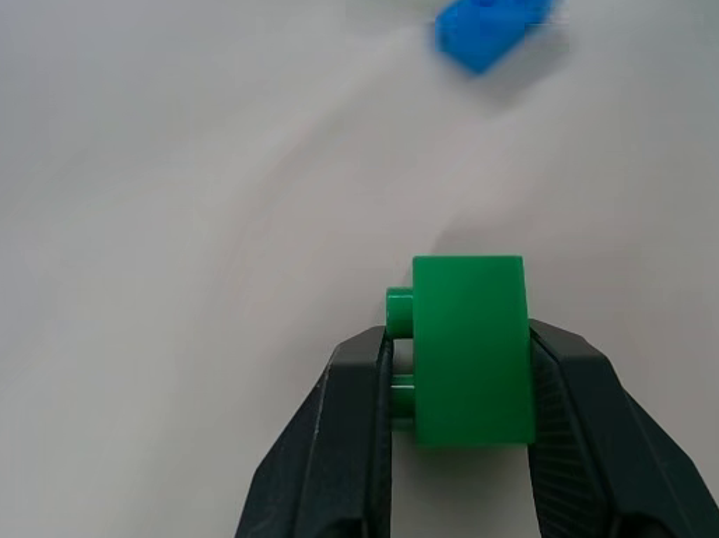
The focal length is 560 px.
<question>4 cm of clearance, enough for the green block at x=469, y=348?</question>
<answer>yes</answer>
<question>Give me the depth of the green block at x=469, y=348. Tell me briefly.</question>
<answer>Looking through the camera, the green block at x=469, y=348 is about 9 cm away.</answer>
